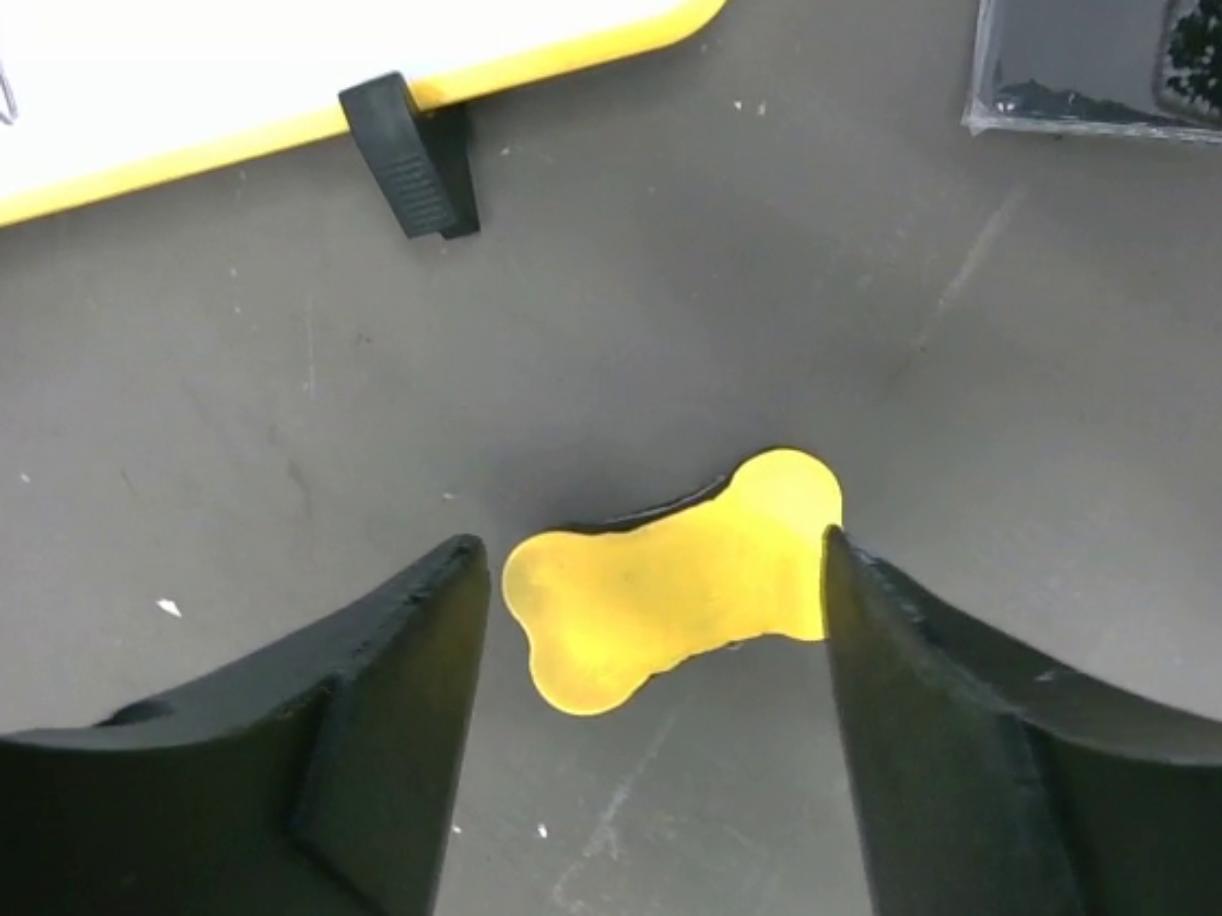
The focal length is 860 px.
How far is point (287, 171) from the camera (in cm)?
20.4
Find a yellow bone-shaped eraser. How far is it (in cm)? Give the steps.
Location: (667, 608)
Opposite edges: (529, 642), (825, 534)
Apparent size = √((825 - 529)² + (642 - 534)²) = 315 px
Actual size ≈ 6.4 cm
Distance from the camera = focal length × actual size / apparent size = 860 × 6.4 / 315 = 17.5 cm
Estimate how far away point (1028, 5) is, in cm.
17.5
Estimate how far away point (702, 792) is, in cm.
18.9
